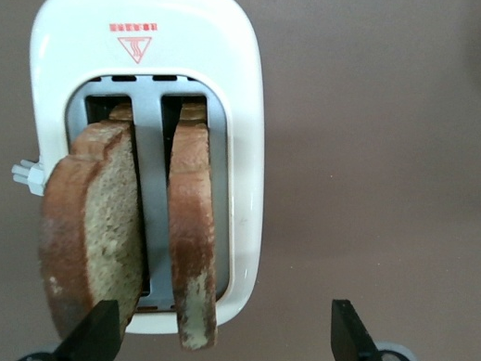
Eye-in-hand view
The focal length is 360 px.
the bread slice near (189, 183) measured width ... 0.7 inches.
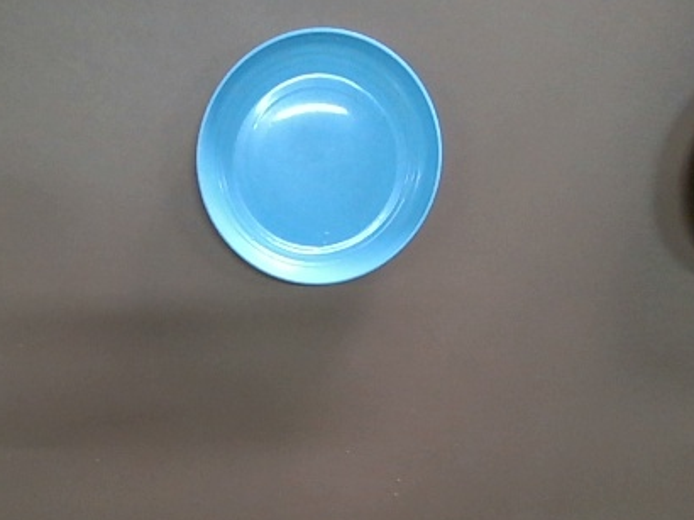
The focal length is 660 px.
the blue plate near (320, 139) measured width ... 7.8 inches.
